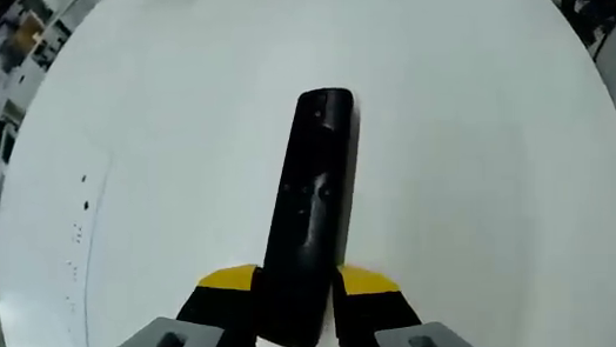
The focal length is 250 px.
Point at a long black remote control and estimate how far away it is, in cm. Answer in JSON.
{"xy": [294, 278], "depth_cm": 10.2}
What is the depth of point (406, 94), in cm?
16.1
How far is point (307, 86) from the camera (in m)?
0.18
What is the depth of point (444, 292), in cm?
10.4
